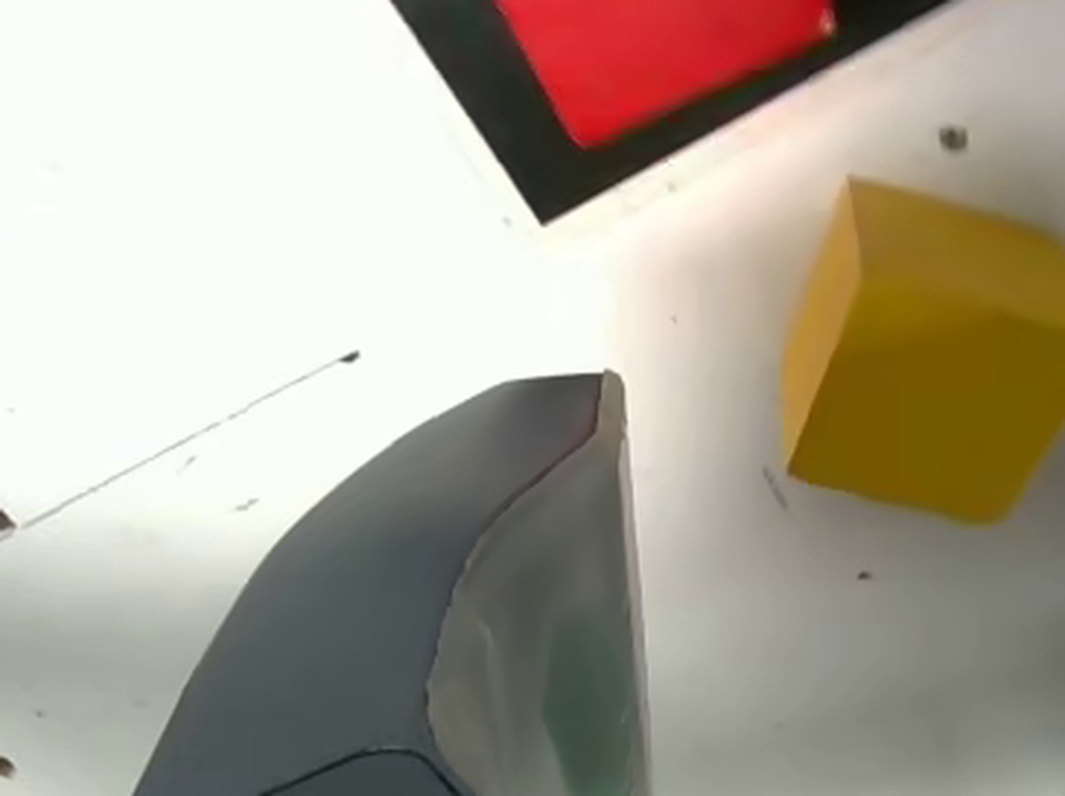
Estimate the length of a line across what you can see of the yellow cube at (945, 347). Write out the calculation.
Physical size ~ 5.5 cm
Opposite edges: (902, 506), (983, 211)
Size in the image = sqrt((983 - 902)**2 + (506 - 211)**2) = 306 px
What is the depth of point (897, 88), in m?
0.194
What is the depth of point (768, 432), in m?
0.240
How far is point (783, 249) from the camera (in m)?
0.214
